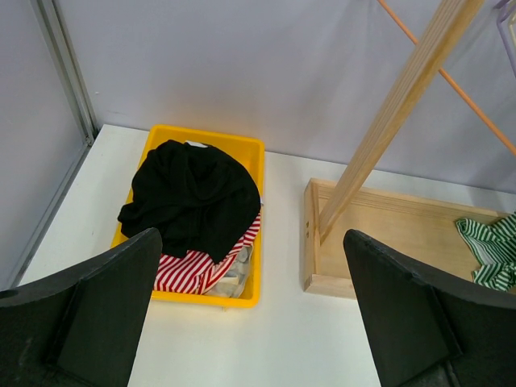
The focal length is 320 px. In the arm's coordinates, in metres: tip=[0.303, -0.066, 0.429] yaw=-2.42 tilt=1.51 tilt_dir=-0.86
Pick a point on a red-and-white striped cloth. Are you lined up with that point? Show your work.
Red-and-white striped cloth: at (192, 274)
Going straight down, the gripper lands at: (208, 370)
Gap right in the picture ≈ -0.040 m
Gap up in the picture ≈ 0.115 m
Picture right, in the arm's axes = (cos(yaw), sin(yaw)) = (cos(-2.42), sin(-2.42)) = (-0.751, -0.661)
Picture up, in the arm's axes = (-sin(yaw), cos(yaw)) = (0.661, -0.751)
Move = gap right × picture right + gap up × picture up = -0.040 × (-0.751, -0.661) + 0.115 × (0.661, -0.751) = (0.106, -0.060) m
New position = tip + move = (0.303, -0.066) + (0.106, -0.060) = (0.409, -0.126) m
Length of the move = √(0.106² + (-0.060)²) = 0.122 m
Lined up (within 0.02 m)? 0.122 ≥ 0.02, so no
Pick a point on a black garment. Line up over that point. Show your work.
Black garment: at (194, 193)
Going straight down, the gripper lands at: (208, 370)
Gap right in the picture ≈ -0.049 m
Gap up in the picture ≈ 0.197 m
Picture right, in the arm's axes = (cos(yaw), sin(yaw)) = (cos(-2.42), sin(-2.42)) = (-0.751, -0.661)
Picture up, in the arm's axes = (-sin(yaw), cos(yaw)) = (0.661, -0.751)
Move = gap right × picture right + gap up × picture up = -0.049 × (-0.751, -0.661) + 0.197 × (0.661, -0.751) = (0.167, -0.116) m
New position = tip + move = (0.303, -0.066) + (0.167, -0.116) = (0.470, -0.182) m
Length of the move = √(0.167² + (-0.116)²) = 0.203 m
Lined up before the move (within 0.02 m)? 0.203 ≥ 0.02, so no
